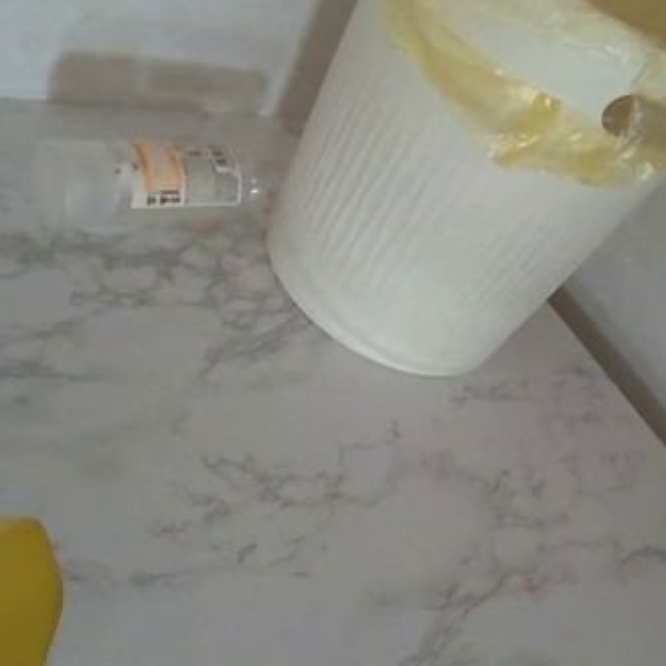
Query: Relative to the bin at (525, 69), is the camera's pointing error a leftward one?
Result: Yes
Query: For the quickest grab of the bin at (525, 69), should the gripper parked at the right or left edge of the picture be used?
Result: Right
